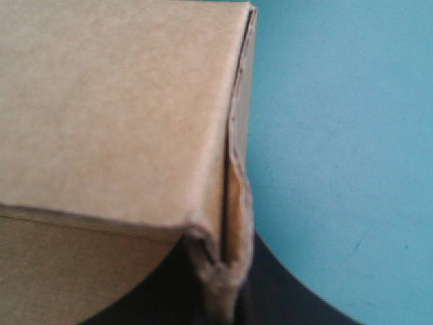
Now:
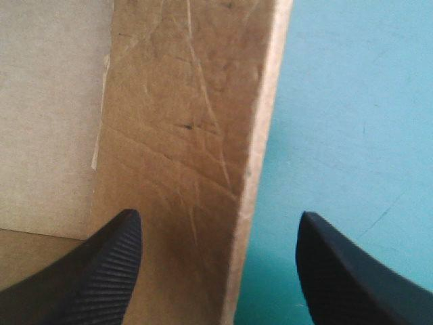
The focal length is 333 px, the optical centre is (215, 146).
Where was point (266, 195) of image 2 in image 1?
[266, 232]
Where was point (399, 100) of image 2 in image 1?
[351, 162]
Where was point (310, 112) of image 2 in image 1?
[292, 171]
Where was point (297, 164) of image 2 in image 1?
[286, 208]
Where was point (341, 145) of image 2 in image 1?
[316, 194]
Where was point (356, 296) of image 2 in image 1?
on the gripper
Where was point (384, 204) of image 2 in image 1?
[355, 238]
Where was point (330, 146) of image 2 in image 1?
[308, 195]
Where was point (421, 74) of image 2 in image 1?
[363, 144]
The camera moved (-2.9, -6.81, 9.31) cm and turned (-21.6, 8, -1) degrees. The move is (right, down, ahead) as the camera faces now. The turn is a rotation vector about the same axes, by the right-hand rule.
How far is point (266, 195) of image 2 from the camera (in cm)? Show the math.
Same point in image 1: (266, 232)
Lens distortion: small
Without the rotation = (266, 232) rotated by (21.6, -8, 1) degrees = (218, 104)
Parallax in y = 104 - 195 = -91 px
Pixels from centre = 104 - 146 = -42 px
Depth = (focal length · move down - pixels from centre · move ahead) / parallax = (333 · (-6.81) - (-42) · 9.31) / (-91) = (-2267.73 - (-391.02)) / (-91) = -1876.71 / (-91) = 20.6 cm
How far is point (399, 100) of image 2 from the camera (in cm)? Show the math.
Same point in image 1: (351, 162)
Lens distortion: small
Without the rotation = (351, 162) rotated by (21.6, -8, 1) degrees = (305, 36)
Parallax in x = 305 - 399 = -94 px
Pixels from centre = 305 - 215 = 90 px
Depth = (focal length · move right - pixels from centre · move ahead) / parallax = (333 · (-2.9) - 90 · 9.31) / (-94) = (-965.7 - 837.9) / (-94) = -1803.6 / (-94) = 19.2 cm
